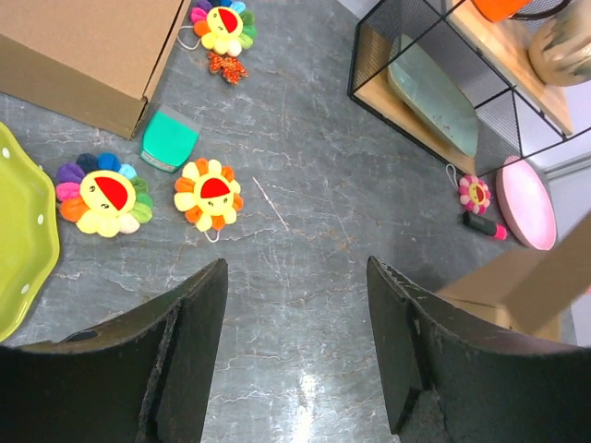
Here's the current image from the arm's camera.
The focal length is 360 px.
Measured from the fingertips, the flower toy at column 102, row 193 is 200 mm away.
The gripper's remaining advance to be level with the paper box at column 87, row 60 is 170 mm.
The lateral offset of the paper box at column 87, row 60 from the gripper fingertips is 149 mm to the left.
